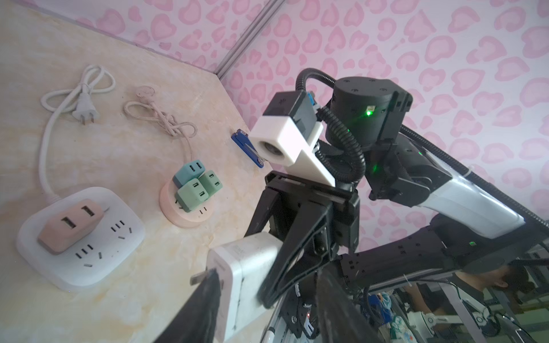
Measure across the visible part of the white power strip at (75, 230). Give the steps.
True size ≈ 9.9 cm
Endpoints: (51, 204), (111, 270)
Apparent size = sqrt((111 - 51)^2 + (270 - 204)^2) = 89 px
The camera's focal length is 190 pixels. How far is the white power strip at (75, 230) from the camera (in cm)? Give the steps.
Distance = focal length * true size / apparent size = 190 * 9.9 / 89 = 21.1 cm
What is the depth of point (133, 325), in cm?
24.4
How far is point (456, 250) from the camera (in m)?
0.341
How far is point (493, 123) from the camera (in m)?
0.544
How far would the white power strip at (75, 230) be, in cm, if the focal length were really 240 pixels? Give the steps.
Distance = focal length * true size / apparent size = 240 * 9.9 / 89 = 26.7 cm
